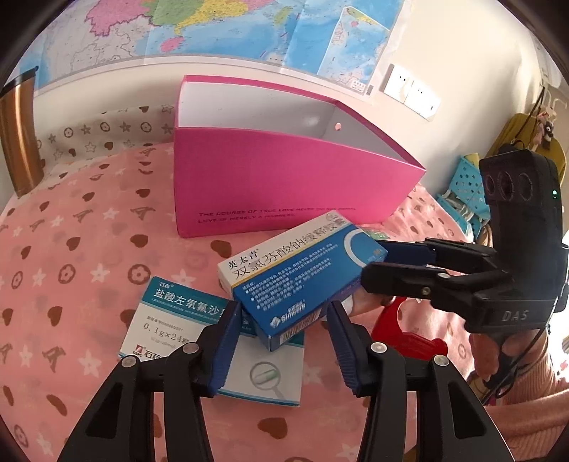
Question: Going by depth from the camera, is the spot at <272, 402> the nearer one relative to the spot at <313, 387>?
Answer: Yes.

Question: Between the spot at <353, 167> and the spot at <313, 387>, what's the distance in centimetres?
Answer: 19 cm.

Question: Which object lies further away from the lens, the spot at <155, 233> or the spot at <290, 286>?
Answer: The spot at <155, 233>.

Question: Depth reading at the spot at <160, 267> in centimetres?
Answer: 16 cm.

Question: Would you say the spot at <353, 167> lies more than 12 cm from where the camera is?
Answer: Yes.

